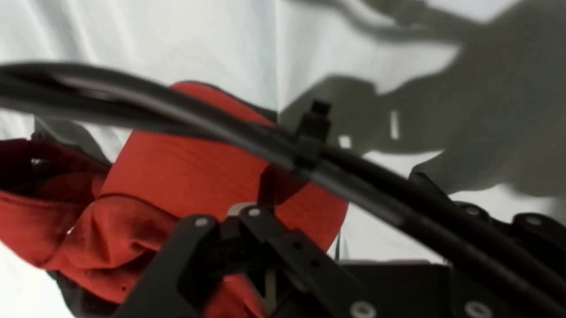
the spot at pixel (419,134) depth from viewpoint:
6.1 inches
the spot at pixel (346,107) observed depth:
6.3 inches
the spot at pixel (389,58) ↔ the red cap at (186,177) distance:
4.4 inches
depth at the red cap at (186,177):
6.4 inches
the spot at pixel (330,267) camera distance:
3.4 inches
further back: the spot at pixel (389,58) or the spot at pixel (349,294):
The spot at pixel (389,58)
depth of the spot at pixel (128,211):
6.4 inches
